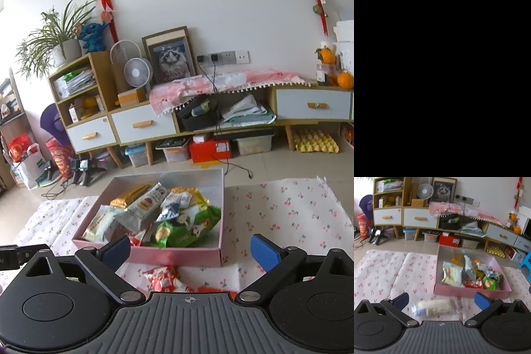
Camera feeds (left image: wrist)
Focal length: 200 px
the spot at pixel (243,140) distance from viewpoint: 109.2 centimetres
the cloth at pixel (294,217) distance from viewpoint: 29.6 centimetres
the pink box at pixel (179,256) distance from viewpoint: 26.3 centimetres
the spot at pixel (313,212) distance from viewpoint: 28.6 centimetres
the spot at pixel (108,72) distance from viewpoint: 111.0 centimetres
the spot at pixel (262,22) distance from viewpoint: 88.2 centimetres
